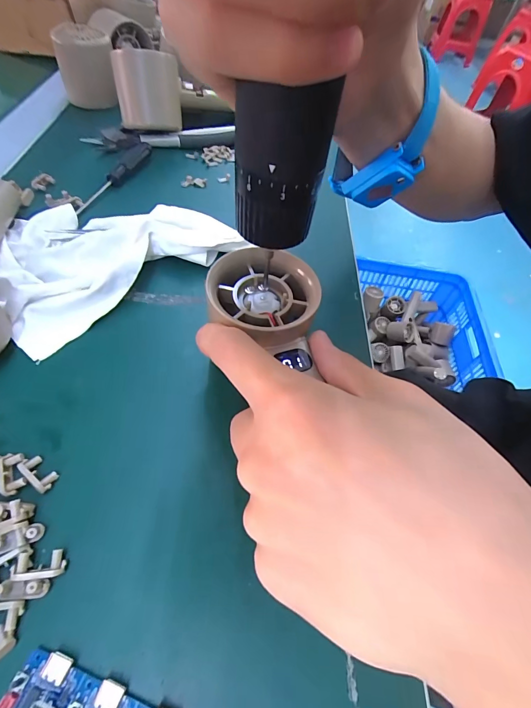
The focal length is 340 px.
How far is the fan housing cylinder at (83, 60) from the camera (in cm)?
36.2
